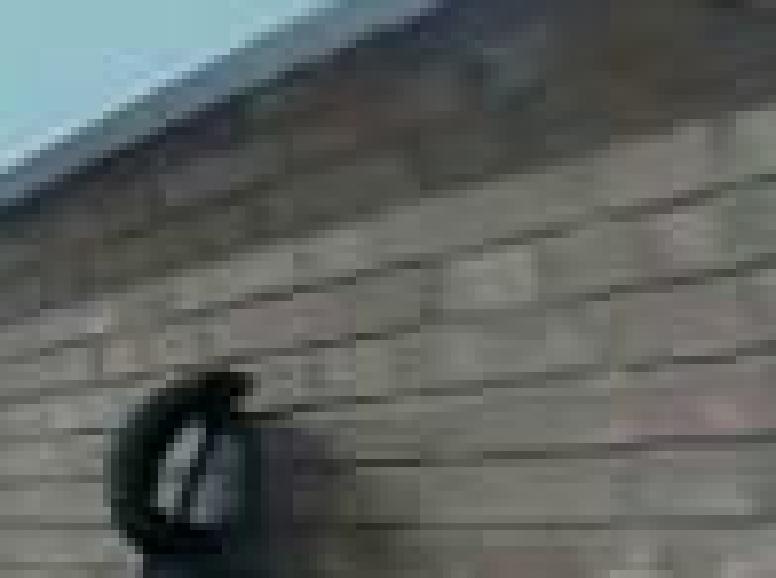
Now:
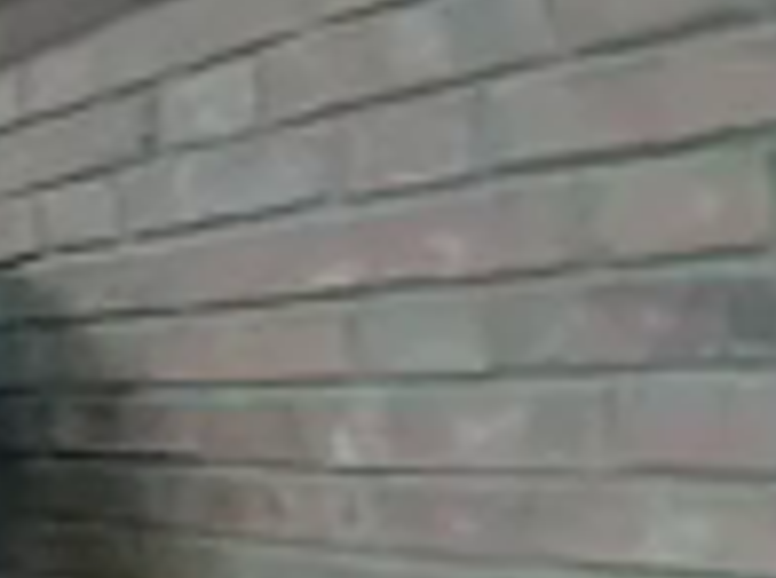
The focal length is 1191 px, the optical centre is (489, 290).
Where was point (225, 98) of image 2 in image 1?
[507, 278]
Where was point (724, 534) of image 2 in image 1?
out of view
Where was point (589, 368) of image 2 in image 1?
out of view
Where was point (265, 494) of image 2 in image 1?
out of view
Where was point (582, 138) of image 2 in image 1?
out of view
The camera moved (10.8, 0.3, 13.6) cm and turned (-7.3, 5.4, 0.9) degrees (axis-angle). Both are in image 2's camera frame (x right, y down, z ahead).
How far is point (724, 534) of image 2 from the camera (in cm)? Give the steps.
In image 1: out of view, so can't triangulate
Depth by eye ≈ 62.0 cm
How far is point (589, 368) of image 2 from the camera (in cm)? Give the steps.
In image 1: out of view, so can't triangulate
Depth by eye ≈ 66.1 cm
